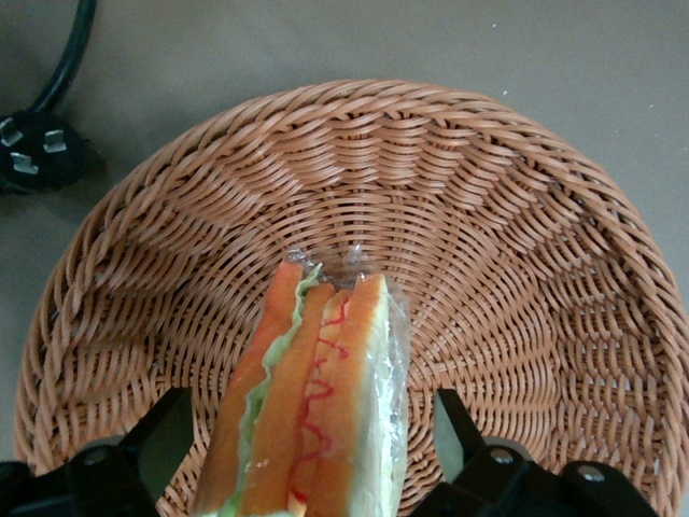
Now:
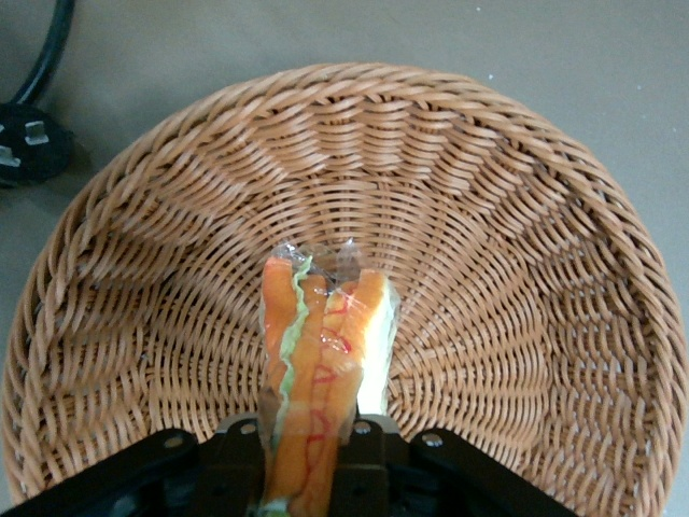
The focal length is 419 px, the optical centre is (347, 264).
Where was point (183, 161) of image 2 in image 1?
[202, 173]
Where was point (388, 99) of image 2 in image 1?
[406, 116]
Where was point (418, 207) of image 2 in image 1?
[431, 221]
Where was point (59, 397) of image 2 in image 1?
[72, 406]
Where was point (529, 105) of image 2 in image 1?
[543, 121]
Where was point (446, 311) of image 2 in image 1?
[457, 326]
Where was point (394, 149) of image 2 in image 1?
[409, 164]
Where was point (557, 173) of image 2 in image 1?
[571, 193]
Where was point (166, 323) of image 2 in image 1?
[178, 332]
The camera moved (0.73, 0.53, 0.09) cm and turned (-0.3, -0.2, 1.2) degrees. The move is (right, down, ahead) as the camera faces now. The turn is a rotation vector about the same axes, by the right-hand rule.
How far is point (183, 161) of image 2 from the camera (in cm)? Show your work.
Same point in image 1: (202, 173)
Lens distortion: small
Without the rotation = (202, 173) rotated by (0.3, 0.2, -1.2) degrees = (202, 174)
Parallax in x = 202 - 183 = 19 px
Pixels from centre = 202 - 347 = -145 px
Depth = (focal length * move right - pixels from centre * move ahead) / parallax = (419 * 0.73 - (-145) * 0.09) / 19 = (305.87 - (-13.05)) / 19 = 318.92 / 19 = 16.8 cm
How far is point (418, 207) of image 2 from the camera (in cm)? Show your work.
Same point in image 1: (431, 221)
Lens distortion: small
Without the rotation = (431, 221) rotated by (0.3, 0.2, -1.2) degrees = (432, 217)
Parallax in x = 432 - 418 = 14 px
Pixels from centre = 432 - 347 = 85 px
Depth = (focal length * move right - pixels from centre * move ahead) / parallax = (419 * 0.73 - 85 * 0.09) / 14 = (305.87 - 7.65) / 14 = 298.22 / 14 = 21.3 cm
